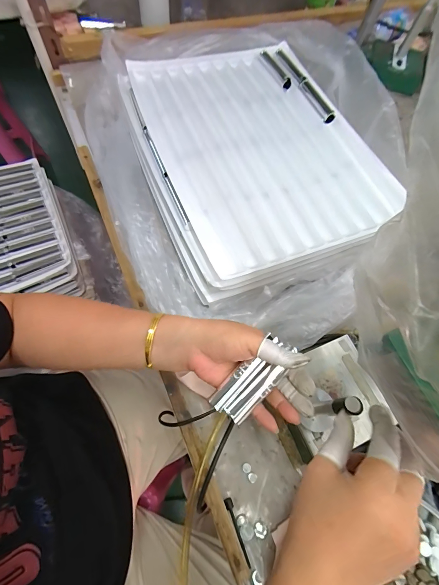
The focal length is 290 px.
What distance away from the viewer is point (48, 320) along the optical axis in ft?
0.98

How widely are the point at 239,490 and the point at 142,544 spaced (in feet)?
0.58

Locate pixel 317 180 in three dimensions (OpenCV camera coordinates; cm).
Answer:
(15.1, -17.2, 44.9)

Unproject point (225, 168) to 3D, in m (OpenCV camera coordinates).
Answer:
(0.008, -0.184, 0.433)

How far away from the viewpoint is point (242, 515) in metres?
0.35

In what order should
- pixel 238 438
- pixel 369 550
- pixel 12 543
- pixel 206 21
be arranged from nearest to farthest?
pixel 369 550
pixel 12 543
pixel 238 438
pixel 206 21

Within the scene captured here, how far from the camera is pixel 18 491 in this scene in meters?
0.24

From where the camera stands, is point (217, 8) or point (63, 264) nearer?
point (63, 264)

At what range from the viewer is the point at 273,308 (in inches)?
15.83

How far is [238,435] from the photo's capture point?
385 mm

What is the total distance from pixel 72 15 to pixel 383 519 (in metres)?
0.99

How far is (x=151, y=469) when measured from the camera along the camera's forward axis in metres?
0.45

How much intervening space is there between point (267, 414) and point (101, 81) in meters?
0.65

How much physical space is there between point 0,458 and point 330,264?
39.9 cm

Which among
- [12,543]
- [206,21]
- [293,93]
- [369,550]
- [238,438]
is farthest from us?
[206,21]

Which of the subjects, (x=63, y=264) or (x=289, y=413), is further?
(x=63, y=264)

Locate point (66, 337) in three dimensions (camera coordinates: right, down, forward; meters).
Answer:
(-0.158, 0.047, 0.302)

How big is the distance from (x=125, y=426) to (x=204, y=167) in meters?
0.41

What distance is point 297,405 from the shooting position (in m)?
0.29

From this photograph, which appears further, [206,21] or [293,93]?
[206,21]

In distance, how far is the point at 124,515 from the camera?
336 millimetres

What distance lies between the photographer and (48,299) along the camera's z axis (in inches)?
12.44

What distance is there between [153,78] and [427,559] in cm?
76.3
